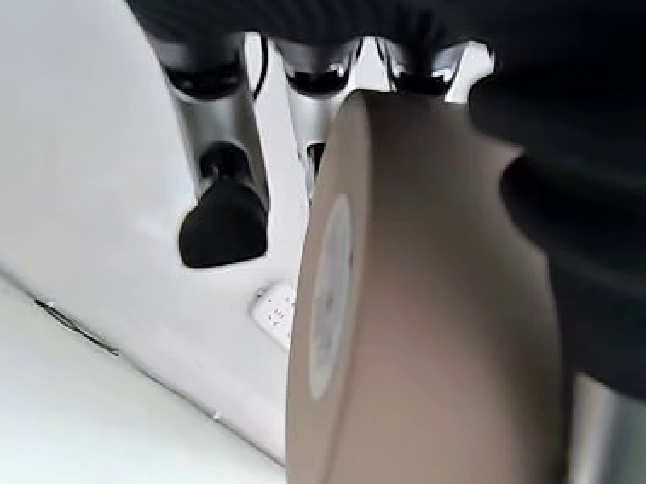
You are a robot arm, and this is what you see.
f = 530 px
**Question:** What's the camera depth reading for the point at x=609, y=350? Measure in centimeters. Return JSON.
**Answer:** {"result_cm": 5.9}

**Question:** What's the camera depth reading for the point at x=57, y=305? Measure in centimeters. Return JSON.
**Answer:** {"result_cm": 71.5}

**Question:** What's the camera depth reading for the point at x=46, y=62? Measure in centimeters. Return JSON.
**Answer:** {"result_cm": 71.1}

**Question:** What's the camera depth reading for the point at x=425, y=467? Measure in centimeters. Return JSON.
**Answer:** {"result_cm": 8.1}

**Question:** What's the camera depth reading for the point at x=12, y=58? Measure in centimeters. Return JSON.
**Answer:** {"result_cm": 69.9}

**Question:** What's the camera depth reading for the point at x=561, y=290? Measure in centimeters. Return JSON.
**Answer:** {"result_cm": 6.3}

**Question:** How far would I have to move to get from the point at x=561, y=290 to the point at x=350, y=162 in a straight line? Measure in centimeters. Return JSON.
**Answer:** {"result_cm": 5.0}

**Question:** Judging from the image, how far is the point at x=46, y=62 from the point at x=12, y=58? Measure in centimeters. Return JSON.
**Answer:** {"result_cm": 3.3}

